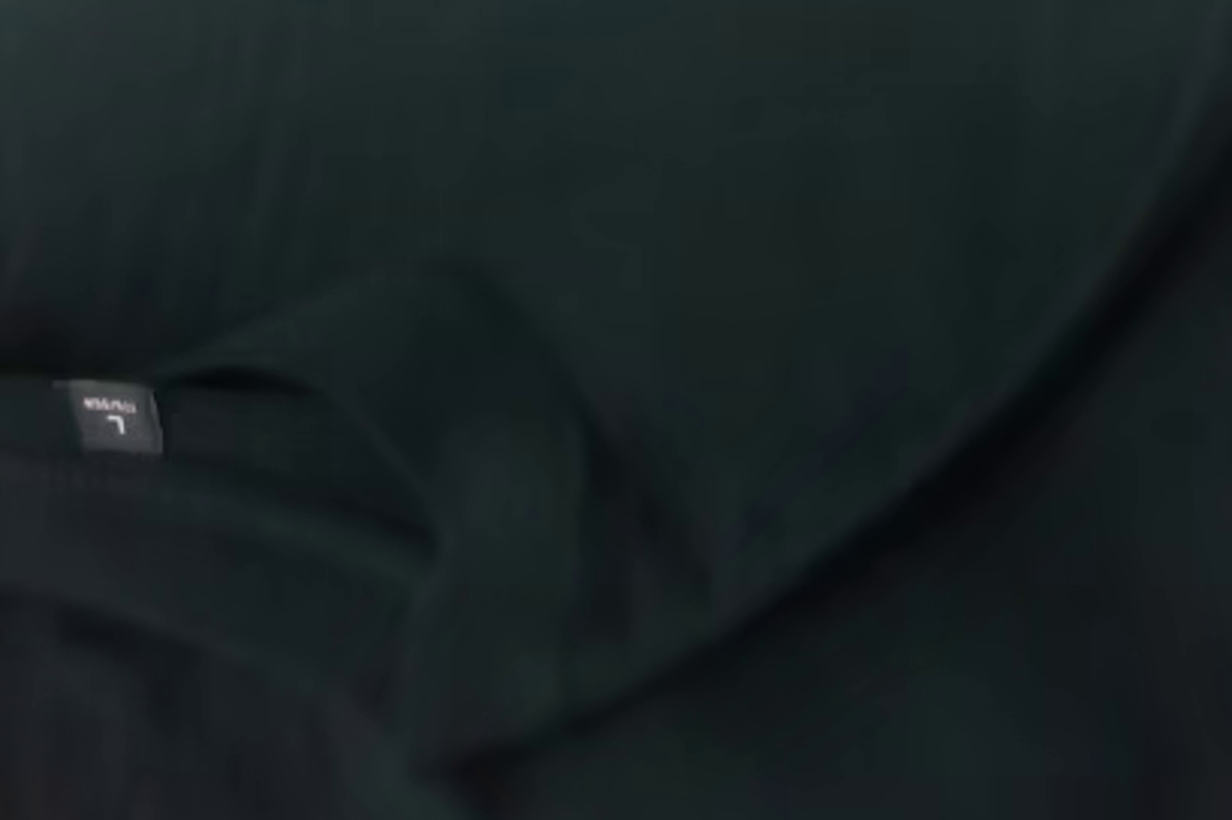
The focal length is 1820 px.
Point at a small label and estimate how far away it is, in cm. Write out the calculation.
Pixel: (118, 420)
Opposite edges: (76, 417), (158, 417)
Apparent span = 158 − 76 = 82 px
Actual span ≈ 1.7 cm
Depth = focal length × actual span ÷ apparent span = 1820 × 1.7 ÷ 82 = 37.7 cm
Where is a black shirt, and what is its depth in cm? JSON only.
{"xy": [820, 67], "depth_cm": 31.4}
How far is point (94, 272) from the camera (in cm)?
40.4
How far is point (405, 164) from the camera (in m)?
0.363
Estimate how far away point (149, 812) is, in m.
0.312
